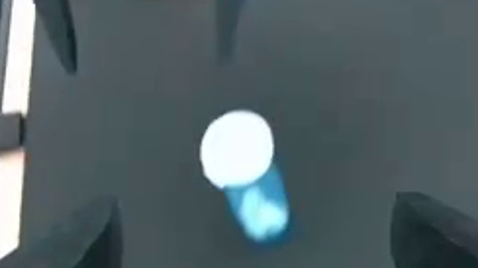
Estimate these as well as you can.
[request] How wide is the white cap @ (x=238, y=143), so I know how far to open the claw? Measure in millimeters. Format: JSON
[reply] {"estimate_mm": 27}
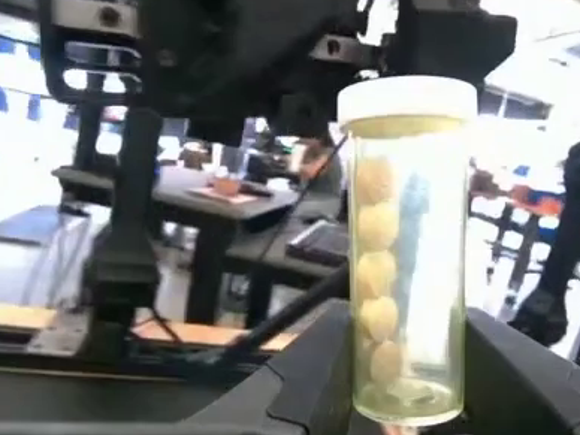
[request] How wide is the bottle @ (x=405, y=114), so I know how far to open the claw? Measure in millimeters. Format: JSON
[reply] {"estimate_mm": 21}
